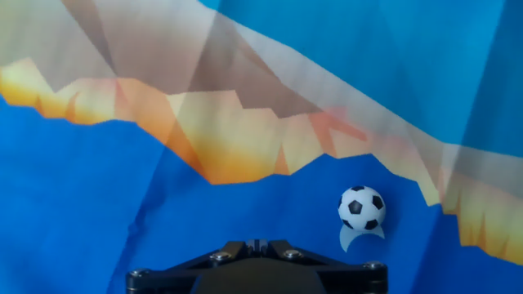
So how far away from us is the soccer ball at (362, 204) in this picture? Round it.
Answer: 11 inches
